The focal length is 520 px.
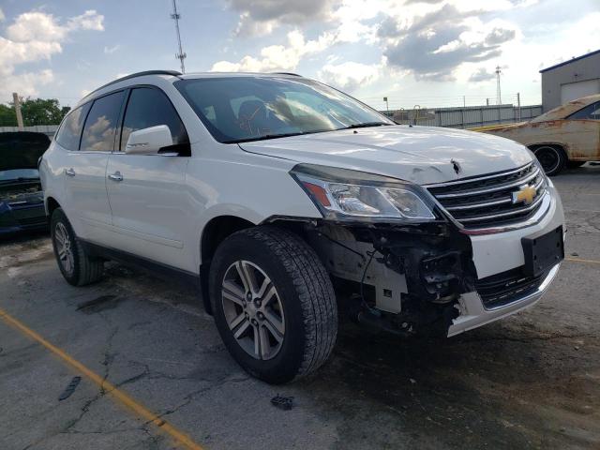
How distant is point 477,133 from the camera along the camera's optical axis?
11.4 ft

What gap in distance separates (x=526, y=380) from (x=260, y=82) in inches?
108

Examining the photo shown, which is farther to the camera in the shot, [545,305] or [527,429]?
[545,305]

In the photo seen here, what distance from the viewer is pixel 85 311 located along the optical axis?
4.67m

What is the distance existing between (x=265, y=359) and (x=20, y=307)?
3.26m

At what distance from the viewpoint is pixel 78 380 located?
330 centimetres

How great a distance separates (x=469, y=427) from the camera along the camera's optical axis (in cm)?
248

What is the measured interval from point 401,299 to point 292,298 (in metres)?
0.55

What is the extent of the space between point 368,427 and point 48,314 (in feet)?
11.1

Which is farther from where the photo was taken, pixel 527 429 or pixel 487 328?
pixel 487 328

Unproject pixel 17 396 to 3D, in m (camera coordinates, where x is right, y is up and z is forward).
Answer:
(-1.73, -1.05, 3.16)

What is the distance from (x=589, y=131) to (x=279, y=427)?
9816 mm

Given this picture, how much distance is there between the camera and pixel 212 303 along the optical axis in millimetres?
3193

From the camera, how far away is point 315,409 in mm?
2736

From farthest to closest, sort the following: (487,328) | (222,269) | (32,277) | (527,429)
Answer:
(32,277)
(487,328)
(222,269)
(527,429)

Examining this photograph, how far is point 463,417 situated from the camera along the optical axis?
2.56m

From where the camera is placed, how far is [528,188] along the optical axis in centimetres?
285

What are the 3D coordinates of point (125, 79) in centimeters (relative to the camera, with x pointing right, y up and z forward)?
(-147, 123, 435)

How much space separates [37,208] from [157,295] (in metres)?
4.64

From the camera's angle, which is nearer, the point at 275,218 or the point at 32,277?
the point at 275,218

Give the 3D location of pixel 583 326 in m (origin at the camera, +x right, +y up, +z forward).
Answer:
(1.92, -0.69, 3.51)

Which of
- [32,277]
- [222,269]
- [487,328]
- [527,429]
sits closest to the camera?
[527,429]

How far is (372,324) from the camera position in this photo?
2.65 m
